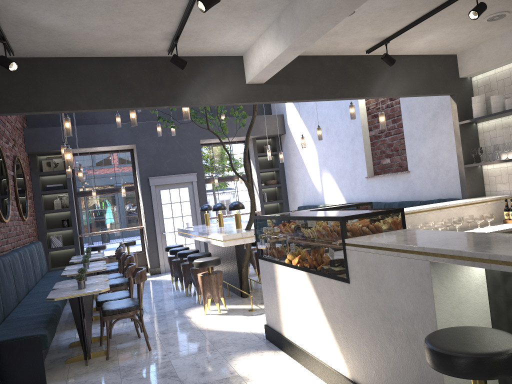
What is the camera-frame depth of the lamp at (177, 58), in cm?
397.6
